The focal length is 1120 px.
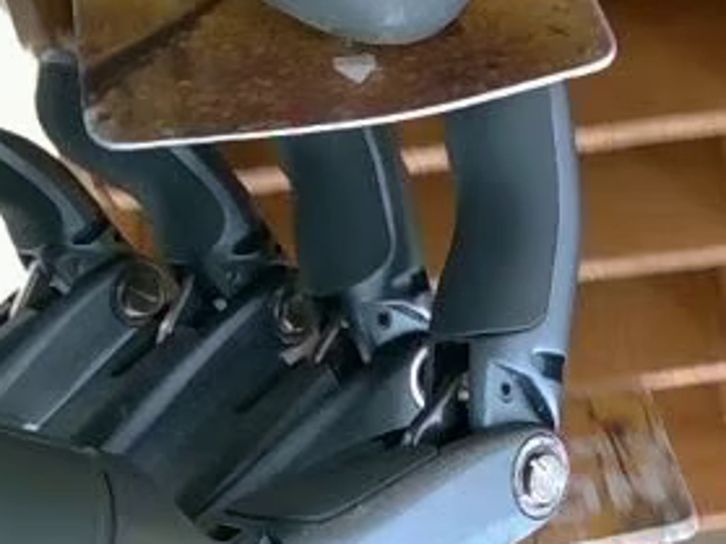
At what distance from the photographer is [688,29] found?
166 mm

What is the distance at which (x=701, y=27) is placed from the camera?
0.166 m

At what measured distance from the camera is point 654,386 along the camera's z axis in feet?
0.693

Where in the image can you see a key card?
(222, 79)

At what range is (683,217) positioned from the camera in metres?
0.190
